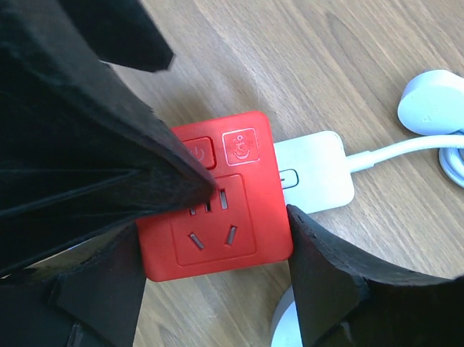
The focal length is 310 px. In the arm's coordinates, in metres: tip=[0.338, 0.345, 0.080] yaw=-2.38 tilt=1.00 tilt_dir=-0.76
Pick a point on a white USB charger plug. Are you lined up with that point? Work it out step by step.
White USB charger plug: pixel (438, 99)
Where the gripper would land if it went straight down: (219, 214)
Error right in the image ≈ 0.119 m
Error up in the image ≈ 0.061 m
Image right, in the arm's axes = (cos(yaw), sin(yaw)) = (cos(-2.38), sin(-2.38)) = (-0.724, -0.690)
Image up, in the arm's axes = (-sin(yaw), cos(yaw)) = (0.690, -0.724)
Move = error right × image right + error up × image up = 0.119 × (-0.724, -0.690) + 0.061 × (0.690, -0.724) = (-0.044, -0.126) m
New position = tip + move = (0.338, 0.345) + (-0.044, -0.126) = (0.294, 0.219) m
Distance to move = √((-0.044)² + (-0.126)²) = 0.133 m
Lined up (within 0.02 m)? 0.133 ≥ 0.02, so no
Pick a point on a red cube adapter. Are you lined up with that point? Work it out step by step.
Red cube adapter: pixel (238, 230)
Where the gripper would land if it went straight down: (219, 214)
Error right in the image ≈ 0.011 m
Error up in the image ≈ -0.006 m
Image right, in the arm's axes = (cos(yaw), sin(yaw)) = (cos(-2.38), sin(-2.38)) = (-0.724, -0.690)
Image up, in the arm's axes = (-sin(yaw), cos(yaw)) = (0.690, -0.724)
Move = error right × image right + error up × image up = 0.011 × (-0.724, -0.690) + (-0.006) × (0.690, -0.724) = (-0.012, -0.003) m
New position = tip + move = (0.338, 0.345) + (-0.012, -0.003) = (0.326, 0.342) m
Distance to move = √((-0.012)² + (-0.003)²) = 0.012 m
Lined up (within 0.02 m)? 0.012 < 0.02, so yes
